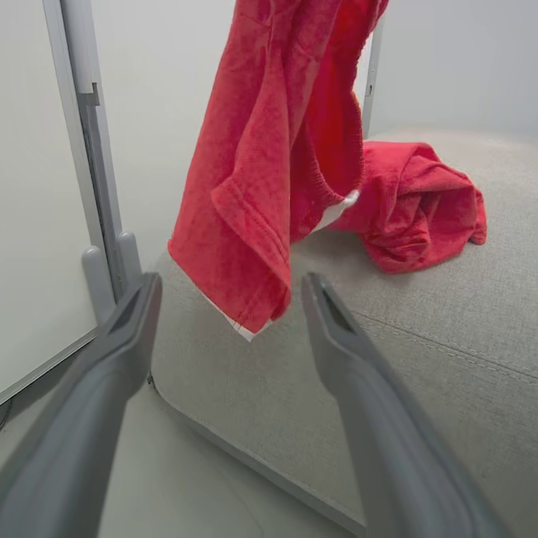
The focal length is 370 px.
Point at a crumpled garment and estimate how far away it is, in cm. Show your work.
Pixel: (415, 208)
Opposite edges: (372, 258), (446, 165)
Size in the image = √((446 − 372)² + (258 − 165)²) = 119 px
Real size ≈ 10.1 cm
Distance from the camera = focal length × real size ÷ size in the image = 370 × 10.1 ÷ 119 = 31.4 cm
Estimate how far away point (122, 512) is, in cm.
48.0
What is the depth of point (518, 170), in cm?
57.7
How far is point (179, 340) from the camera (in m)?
0.428
